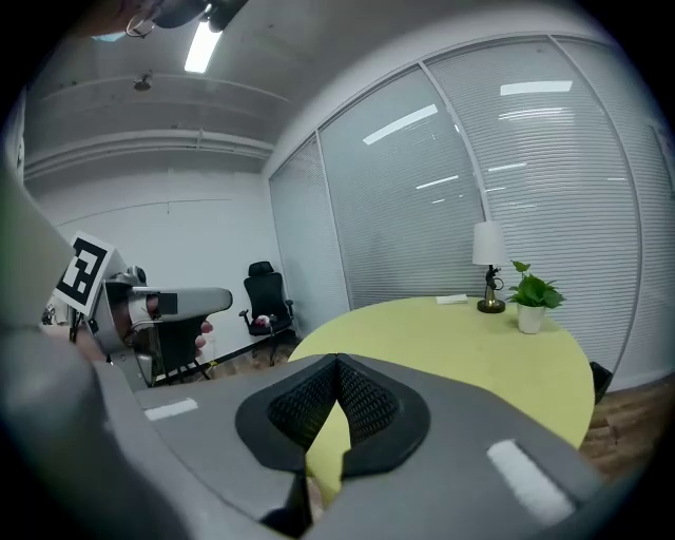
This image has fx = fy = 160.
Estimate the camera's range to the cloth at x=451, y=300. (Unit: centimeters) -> 72 centimeters
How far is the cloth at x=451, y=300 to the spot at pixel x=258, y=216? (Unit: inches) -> 95 inches
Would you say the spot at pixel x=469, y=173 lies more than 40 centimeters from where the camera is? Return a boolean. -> True
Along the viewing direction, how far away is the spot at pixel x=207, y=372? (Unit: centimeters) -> 140 centimeters
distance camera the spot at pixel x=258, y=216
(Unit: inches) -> 83 inches
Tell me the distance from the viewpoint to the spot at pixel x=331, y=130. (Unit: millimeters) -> 1172 millimeters
